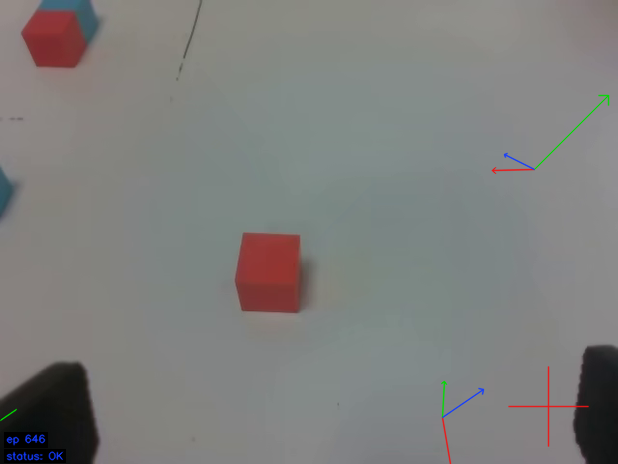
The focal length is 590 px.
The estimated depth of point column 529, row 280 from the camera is 42.8 cm.
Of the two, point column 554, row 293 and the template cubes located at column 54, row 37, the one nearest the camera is point column 554, row 293.
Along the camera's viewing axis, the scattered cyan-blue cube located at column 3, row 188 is 46.6 cm out.
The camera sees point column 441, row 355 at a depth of 39.0 cm.
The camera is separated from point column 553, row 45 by 61.5 cm.
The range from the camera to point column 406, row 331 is 40.1 cm.
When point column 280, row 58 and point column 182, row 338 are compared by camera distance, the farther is point column 280, row 58.
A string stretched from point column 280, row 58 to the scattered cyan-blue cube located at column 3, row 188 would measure 28.6 cm.
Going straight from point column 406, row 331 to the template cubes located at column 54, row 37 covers 42.6 cm.
